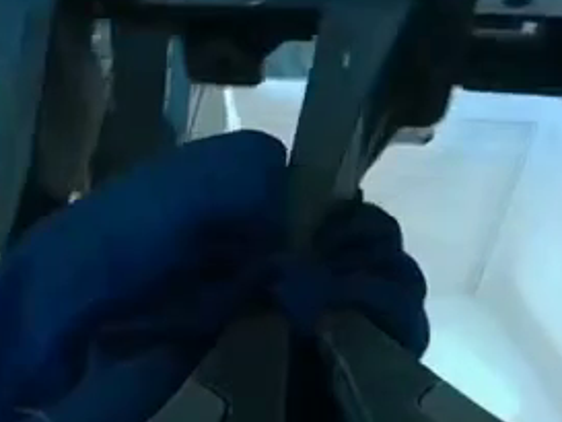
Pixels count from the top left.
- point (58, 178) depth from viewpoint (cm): 13.0
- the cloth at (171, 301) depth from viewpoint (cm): 11.0
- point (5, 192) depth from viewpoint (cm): 11.6
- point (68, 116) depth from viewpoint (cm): 13.8
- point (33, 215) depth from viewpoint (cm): 12.1
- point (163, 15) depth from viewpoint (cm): 16.5
